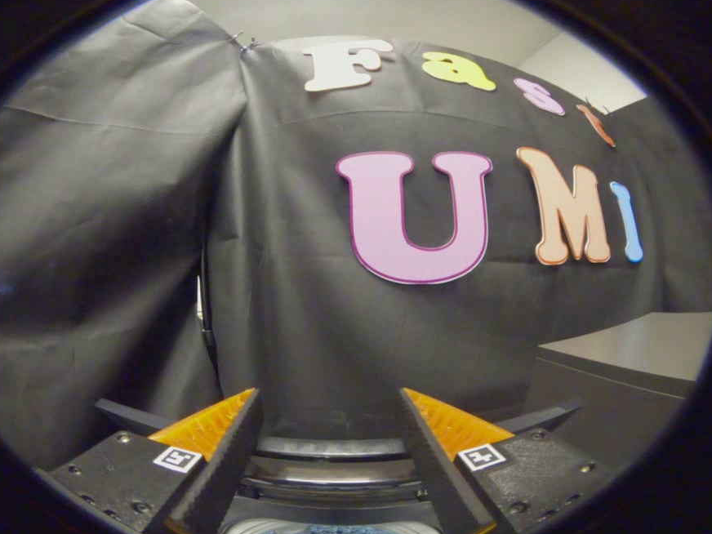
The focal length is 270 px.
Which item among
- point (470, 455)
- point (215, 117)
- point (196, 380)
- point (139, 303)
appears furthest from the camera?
point (215, 117)

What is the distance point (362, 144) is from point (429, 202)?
19.0cm

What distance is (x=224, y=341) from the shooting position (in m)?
0.390

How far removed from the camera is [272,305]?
0.459 metres

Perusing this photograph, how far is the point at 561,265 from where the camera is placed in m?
0.450

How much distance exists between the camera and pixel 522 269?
1.502 feet

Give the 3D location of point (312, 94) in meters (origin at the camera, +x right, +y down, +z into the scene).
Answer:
(-0.092, -0.477, 0.505)

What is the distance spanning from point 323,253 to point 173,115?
0.433 metres

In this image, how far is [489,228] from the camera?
1.516 ft

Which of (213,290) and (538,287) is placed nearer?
(213,290)

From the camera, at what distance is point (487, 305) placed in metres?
0.463

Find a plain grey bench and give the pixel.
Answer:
[631, 349]

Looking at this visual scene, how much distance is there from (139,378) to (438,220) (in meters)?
0.584

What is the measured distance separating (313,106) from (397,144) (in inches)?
8.88

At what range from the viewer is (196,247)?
1.327 ft

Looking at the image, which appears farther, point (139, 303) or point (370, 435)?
point (370, 435)

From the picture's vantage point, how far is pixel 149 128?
0.924 ft

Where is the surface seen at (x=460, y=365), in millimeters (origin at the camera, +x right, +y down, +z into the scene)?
(206, 213, 459)
